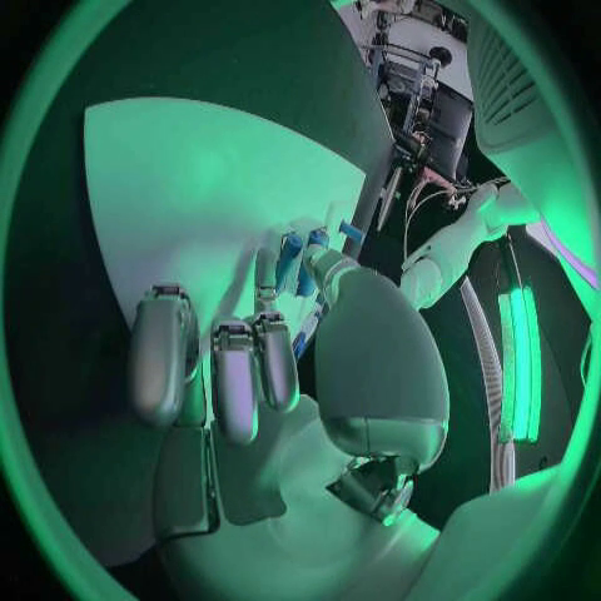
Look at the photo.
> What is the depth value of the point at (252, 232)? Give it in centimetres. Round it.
It's roughly 12 cm from the lens.
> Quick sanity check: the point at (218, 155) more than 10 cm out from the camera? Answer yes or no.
No.
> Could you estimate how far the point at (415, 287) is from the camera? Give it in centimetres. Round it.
Roughly 33 cm from the viewpoint.
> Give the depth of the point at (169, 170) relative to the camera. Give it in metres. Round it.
Looks like 0.05 m.
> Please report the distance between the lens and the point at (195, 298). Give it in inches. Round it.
About 4 in.
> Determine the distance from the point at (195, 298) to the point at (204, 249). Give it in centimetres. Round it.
approx 3 cm
